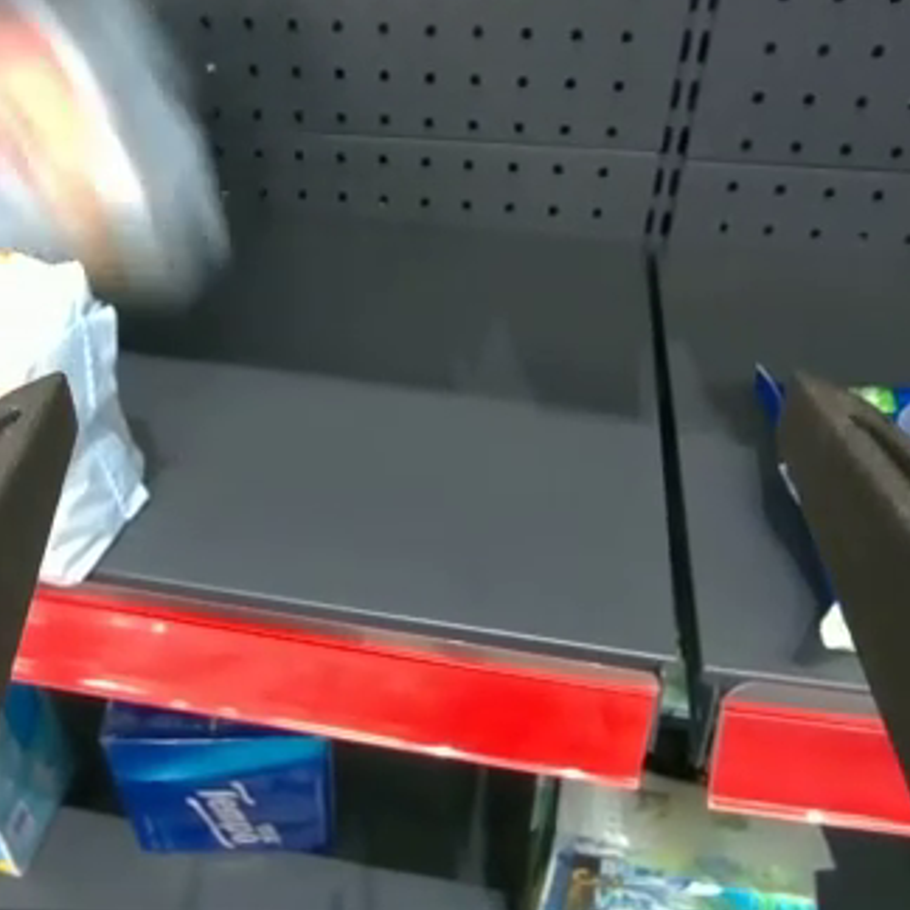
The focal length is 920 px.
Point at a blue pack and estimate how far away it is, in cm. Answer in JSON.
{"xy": [220, 779], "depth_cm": 57.9}
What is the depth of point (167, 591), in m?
0.339
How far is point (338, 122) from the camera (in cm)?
51.2
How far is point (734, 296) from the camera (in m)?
0.477
